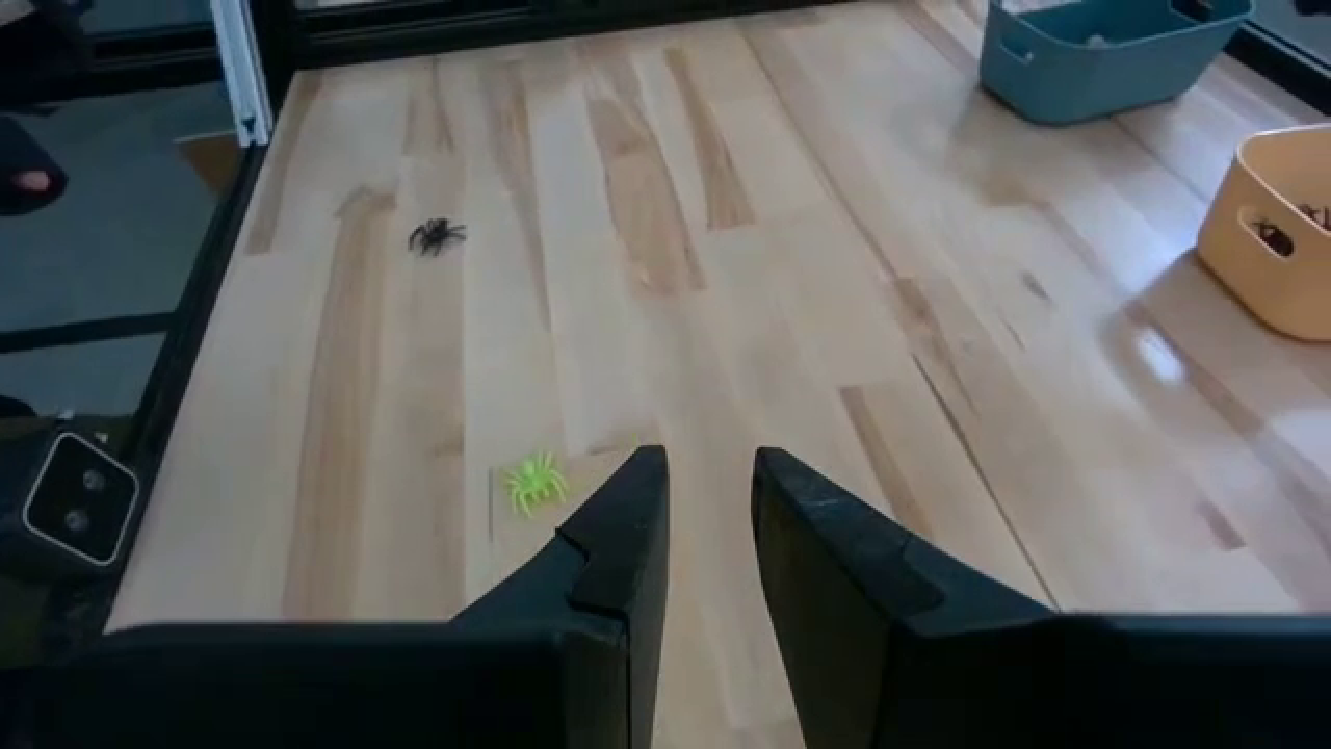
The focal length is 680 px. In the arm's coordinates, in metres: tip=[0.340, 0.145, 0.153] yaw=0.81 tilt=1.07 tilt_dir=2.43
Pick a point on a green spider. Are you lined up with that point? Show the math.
Green spider: at (537, 485)
Going straight down, the gripper lands at: (732, 731)
Offset right in the image ~ -0.078 m
Offset up in the image ~ 0.098 m
Image right, in the arm's axes = (cos(yaw), sin(yaw)) = (cos(0.81), sin(0.81)) = (0.689, 0.724)
Image up, in the arm's axes = (-sin(yaw), cos(yaw)) = (-0.724, 0.689)
Move = offset right * image right + offset up * image up = -0.078 * (0.689, 0.724) + 0.098 * (-0.724, 0.689) = (-0.125, 0.011) m
Goal = tip + move = (0.340, 0.145) + (-0.125, 0.011) = (0.215, 0.156) m
Distance to move = sqrt((-0.125)**2 + 0.011**2) = 0.125 m
Lined up (within 0.02 m)? 0.125 >= 0.02, so no
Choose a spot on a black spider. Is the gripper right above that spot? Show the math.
Black spider: at (437, 231)
Going straight down, the gripper lands at: (732, 731)
Offset right in the image ~ -0.161 m
Offset up in the image ~ 0.276 m
Image right, in the arm's axes = (cos(yaw), sin(yaw)) = (cos(0.81), sin(0.81)) = (0.689, 0.724)
Image up, in the arm's axes = (-sin(yaw), cos(yaw)) = (-0.724, 0.689)
Move = offset right * image right + offset up * image up = -0.161 * (0.689, 0.724) + 0.276 * (-0.724, 0.689) = (-0.311, 0.074) m
Goal = tip + move = (0.340, 0.145) + (-0.311, 0.074) = (0.029, 0.219) m
Distance to move = sqrt((-0.311)**2 + 0.074**2) = 0.320 m
Lined up (within 0.02 m)? 0.320 >= 0.02, so no
